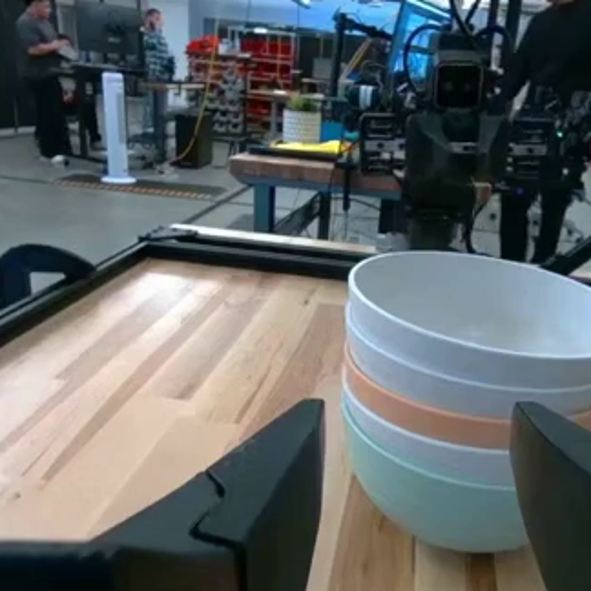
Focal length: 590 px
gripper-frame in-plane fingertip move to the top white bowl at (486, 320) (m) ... 0.058 right and 0.065 down
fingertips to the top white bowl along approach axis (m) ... 0.250
